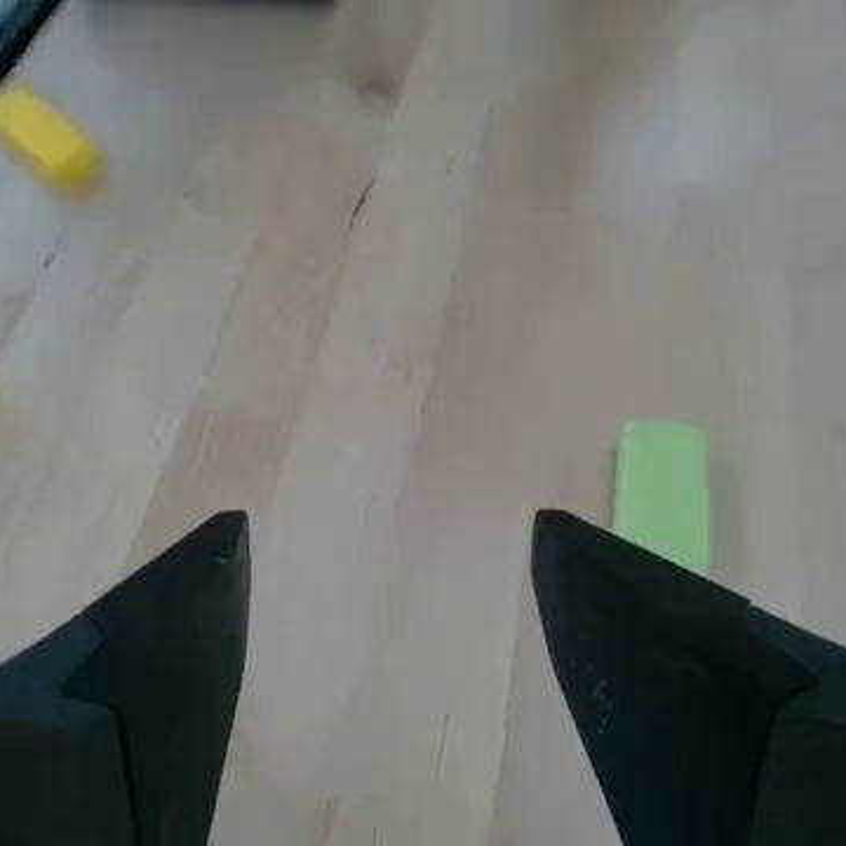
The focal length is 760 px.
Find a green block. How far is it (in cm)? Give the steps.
Position in the image: (663, 492)
Opposite edges: (612, 497), (708, 497)
Size in pixels = 708 − 612 = 96 px
Physical size ≈ 3.4 cm
Depth = focal length × physical size / size in pixels = 760 × 3.4 / 96 = 26.9 cm
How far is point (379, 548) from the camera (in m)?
0.276
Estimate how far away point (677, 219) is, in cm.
34.9
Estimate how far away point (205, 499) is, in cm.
29.2
